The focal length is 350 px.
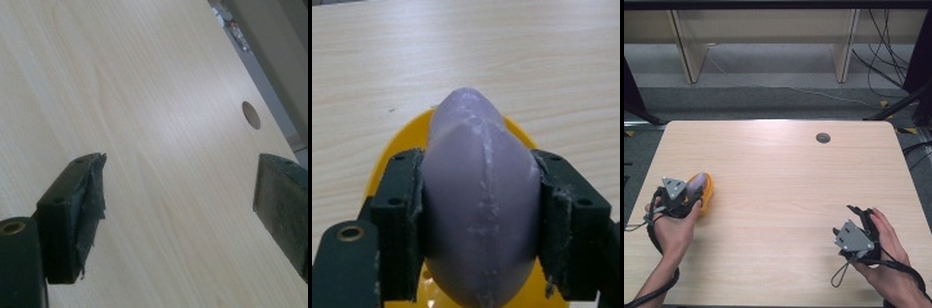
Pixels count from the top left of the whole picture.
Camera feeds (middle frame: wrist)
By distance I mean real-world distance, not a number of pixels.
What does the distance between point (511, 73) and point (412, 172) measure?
0.217m

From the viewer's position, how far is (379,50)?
0.313m

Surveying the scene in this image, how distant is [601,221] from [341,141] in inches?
7.63

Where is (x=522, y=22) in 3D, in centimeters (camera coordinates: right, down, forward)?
(5.6, -13.2, 34.9)

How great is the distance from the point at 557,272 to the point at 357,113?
20.7 centimetres

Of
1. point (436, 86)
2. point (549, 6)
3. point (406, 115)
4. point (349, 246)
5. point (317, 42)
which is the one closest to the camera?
point (349, 246)

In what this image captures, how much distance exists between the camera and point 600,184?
0.683 feet

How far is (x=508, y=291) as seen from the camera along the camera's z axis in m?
0.082

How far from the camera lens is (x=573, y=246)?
0.075 metres

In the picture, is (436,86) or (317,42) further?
(317,42)

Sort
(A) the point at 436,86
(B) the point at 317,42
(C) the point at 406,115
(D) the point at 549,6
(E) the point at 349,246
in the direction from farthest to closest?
1. (D) the point at 549,6
2. (B) the point at 317,42
3. (A) the point at 436,86
4. (C) the point at 406,115
5. (E) the point at 349,246

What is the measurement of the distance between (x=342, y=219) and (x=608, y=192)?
15.2 centimetres

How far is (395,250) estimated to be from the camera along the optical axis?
74 millimetres

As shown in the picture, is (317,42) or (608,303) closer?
(608,303)

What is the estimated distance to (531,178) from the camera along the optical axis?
0.278 ft

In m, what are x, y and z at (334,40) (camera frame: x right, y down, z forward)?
(-0.127, -0.110, 0.325)

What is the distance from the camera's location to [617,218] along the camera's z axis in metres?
0.192

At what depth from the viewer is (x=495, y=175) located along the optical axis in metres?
0.077

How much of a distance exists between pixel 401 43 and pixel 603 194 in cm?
22.3

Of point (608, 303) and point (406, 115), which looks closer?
point (608, 303)

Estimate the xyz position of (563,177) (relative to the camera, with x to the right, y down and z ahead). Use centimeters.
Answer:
(2.4, 0.6, 8.6)

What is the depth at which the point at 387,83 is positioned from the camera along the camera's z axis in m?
0.277

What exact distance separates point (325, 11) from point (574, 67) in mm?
271
